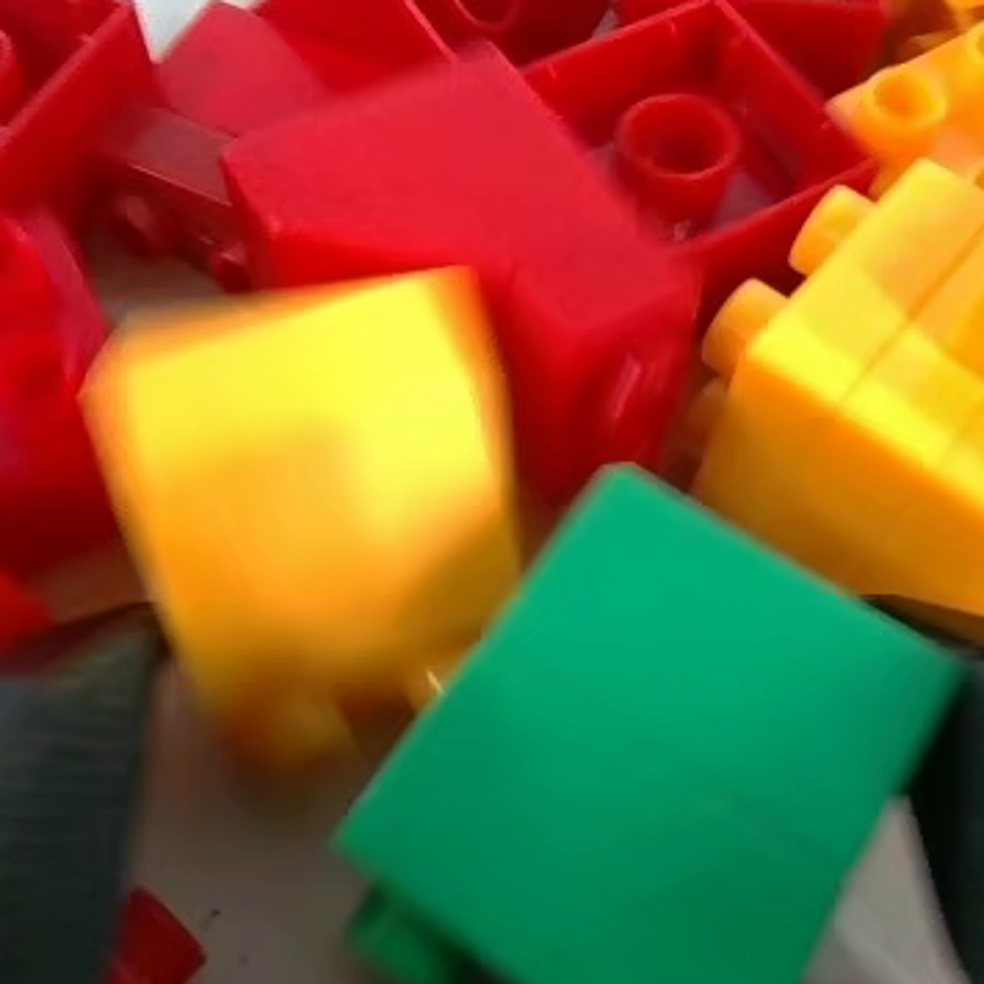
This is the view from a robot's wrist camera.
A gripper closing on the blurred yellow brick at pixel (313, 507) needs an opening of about 1.3 in.
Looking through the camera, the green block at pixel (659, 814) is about 3.2 in away.
